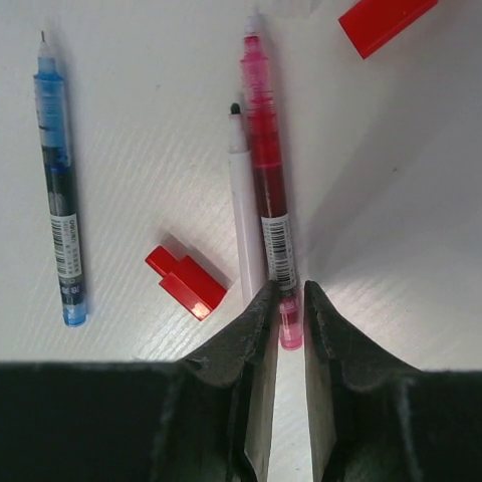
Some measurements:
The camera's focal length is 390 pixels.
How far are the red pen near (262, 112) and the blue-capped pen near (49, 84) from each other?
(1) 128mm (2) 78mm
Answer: 2
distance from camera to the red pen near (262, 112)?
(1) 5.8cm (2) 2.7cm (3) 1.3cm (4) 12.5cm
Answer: 4
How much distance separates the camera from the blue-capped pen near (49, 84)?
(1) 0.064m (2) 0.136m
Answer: 2
